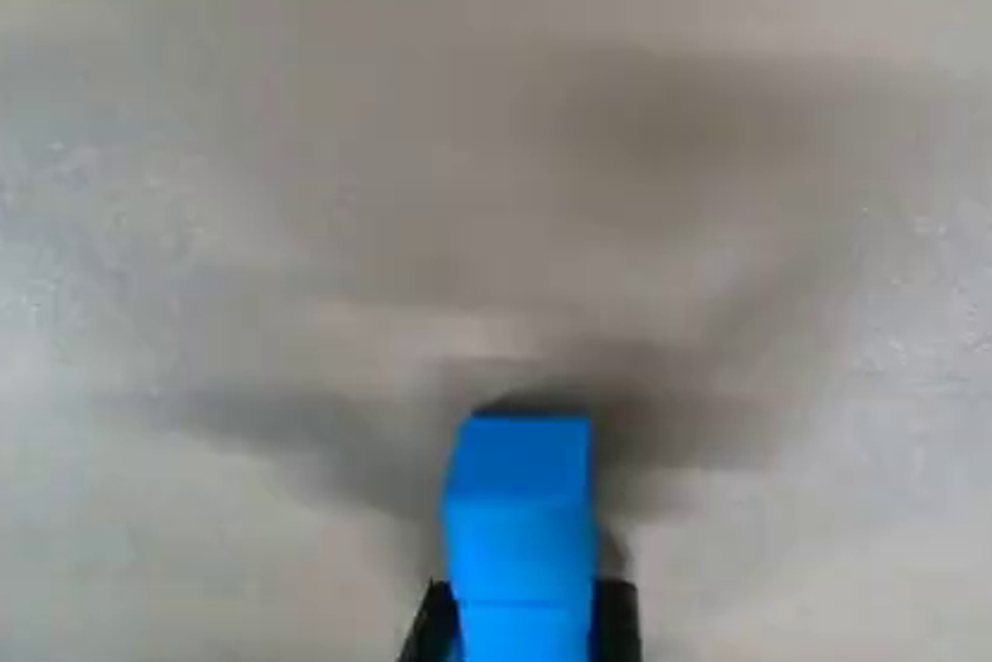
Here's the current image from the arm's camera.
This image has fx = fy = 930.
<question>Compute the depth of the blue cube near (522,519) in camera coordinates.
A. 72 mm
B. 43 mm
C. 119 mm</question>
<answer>C</answer>
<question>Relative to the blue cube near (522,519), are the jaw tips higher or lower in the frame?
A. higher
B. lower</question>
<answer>B</answer>
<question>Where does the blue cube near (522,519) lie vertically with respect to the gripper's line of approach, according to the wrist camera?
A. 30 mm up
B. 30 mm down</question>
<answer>A</answer>
